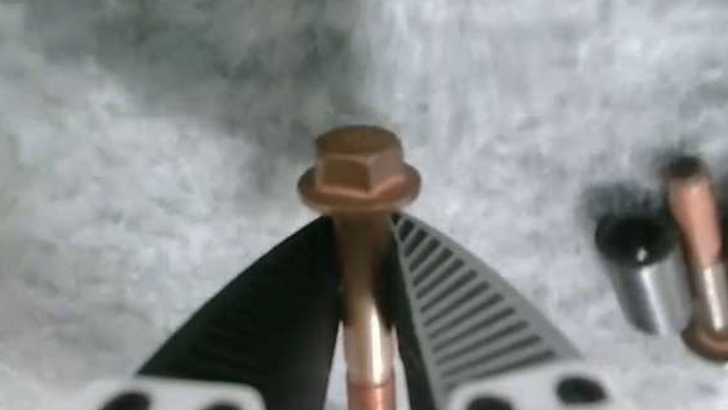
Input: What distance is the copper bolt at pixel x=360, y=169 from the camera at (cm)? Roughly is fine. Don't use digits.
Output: ten centimetres
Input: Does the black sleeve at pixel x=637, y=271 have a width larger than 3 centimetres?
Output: no
